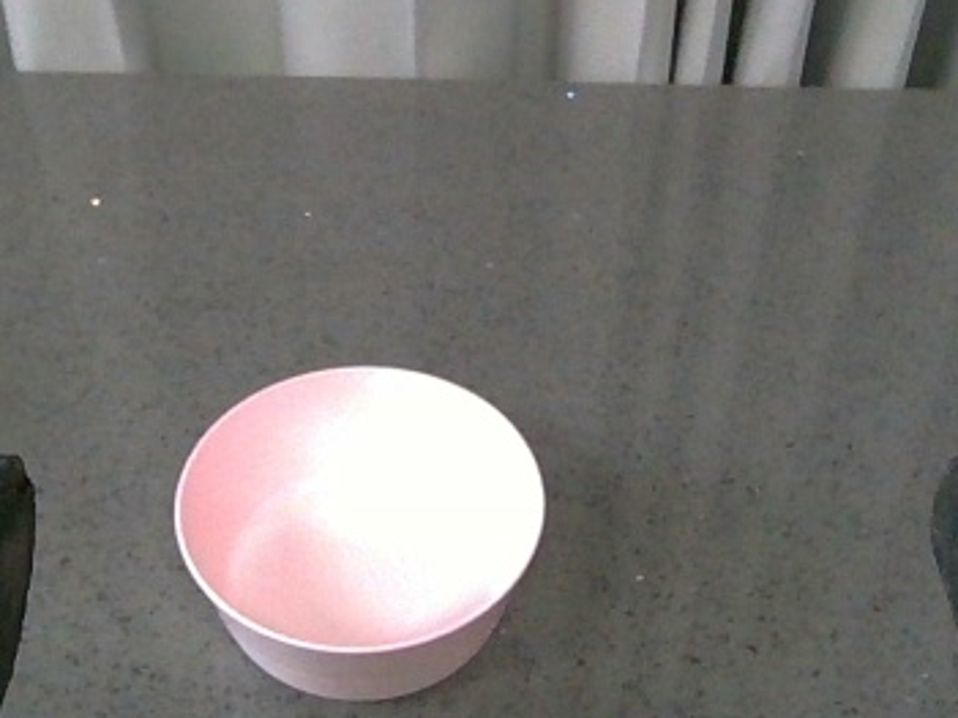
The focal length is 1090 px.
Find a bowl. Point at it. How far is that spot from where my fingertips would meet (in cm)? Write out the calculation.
Where the fingertips would meet: pixel (479, 486), depth ≈ 10.0 cm
Bowl: pixel (358, 503), depth ≈ 41.2 cm
Forward = object depth - fingertip depth = 41.2 - 10.0 = 31.2 cm
Right of the fingertips ≈ -2.1 cm
Down from the fingertips ≈ 7.6 cm
Straight-line distance = √(forward² + right² + down²) = √(31.2² + (-2.1)² + 7.6²) = 32.2 cm
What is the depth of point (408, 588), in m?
0.38
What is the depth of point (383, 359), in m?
0.48
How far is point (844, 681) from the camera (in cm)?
34.5
